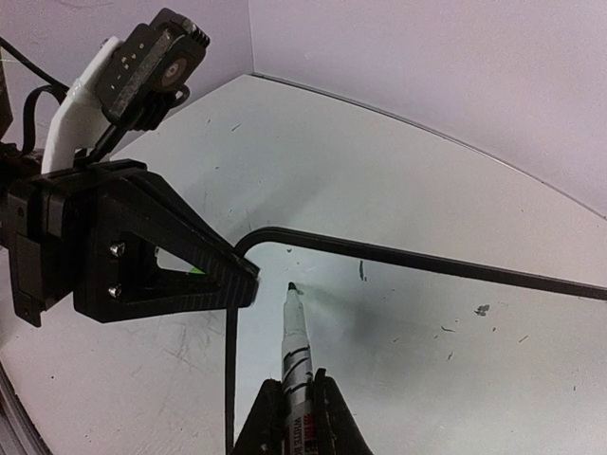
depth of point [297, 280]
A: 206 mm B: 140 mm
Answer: B
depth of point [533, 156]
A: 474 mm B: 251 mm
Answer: A
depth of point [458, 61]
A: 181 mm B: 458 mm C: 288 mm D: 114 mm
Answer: B
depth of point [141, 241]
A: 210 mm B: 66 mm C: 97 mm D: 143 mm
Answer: D
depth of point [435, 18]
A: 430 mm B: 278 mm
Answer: A
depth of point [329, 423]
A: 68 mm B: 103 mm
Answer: A
